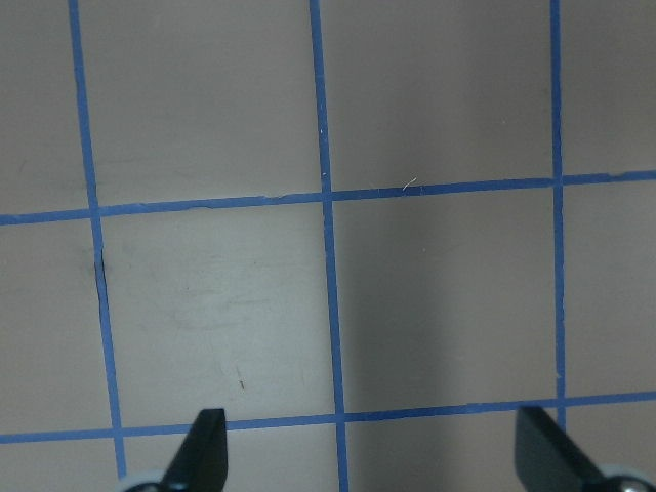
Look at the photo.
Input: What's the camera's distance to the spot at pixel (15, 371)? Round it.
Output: It's 51 centimetres away.
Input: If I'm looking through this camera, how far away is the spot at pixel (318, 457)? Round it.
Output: The depth is 52 centimetres.
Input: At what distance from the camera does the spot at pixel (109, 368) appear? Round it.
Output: The depth is 51 centimetres.
